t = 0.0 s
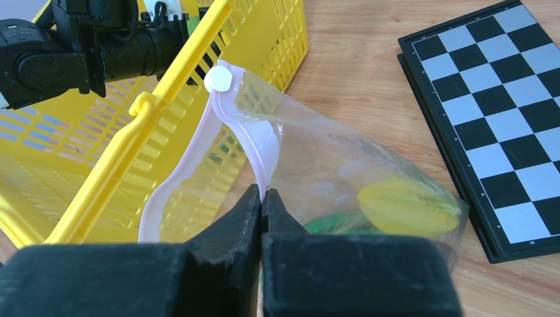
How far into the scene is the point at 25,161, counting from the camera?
It's about 413 millimeters away.
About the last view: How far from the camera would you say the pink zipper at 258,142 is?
Roughly 146 millimeters.
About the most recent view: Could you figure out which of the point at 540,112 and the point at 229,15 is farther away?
Probably the point at 540,112.
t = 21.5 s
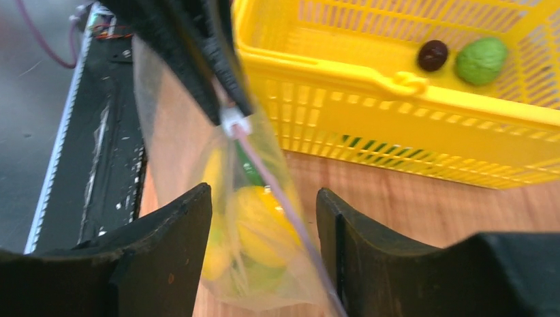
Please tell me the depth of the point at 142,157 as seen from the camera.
437 millimeters, roughly.
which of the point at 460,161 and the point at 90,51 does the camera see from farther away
The more distant is the point at 90,51.
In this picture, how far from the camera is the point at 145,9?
Estimated at 81 millimeters.
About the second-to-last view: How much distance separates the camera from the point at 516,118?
I'd estimate 341 millimeters.
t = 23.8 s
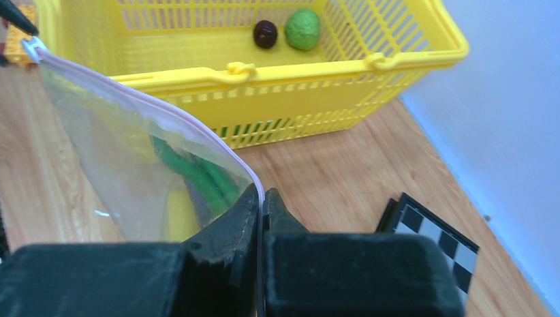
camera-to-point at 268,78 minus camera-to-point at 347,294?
By about 236 millimeters.
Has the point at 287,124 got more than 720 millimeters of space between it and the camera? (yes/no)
no
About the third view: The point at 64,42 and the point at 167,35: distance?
Just about 331 millimeters.
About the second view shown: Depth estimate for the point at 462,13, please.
Estimated at 473 millimeters.
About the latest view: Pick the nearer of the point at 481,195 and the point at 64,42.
The closer one is the point at 64,42.
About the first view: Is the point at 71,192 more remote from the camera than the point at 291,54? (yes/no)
no
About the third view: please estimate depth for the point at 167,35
532 millimeters, roughly.
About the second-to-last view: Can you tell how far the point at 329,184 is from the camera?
I'd estimate 444 millimeters.
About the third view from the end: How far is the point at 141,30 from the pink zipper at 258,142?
Estimated: 285 millimeters.
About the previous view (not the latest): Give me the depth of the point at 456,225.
It's 437 millimeters away.
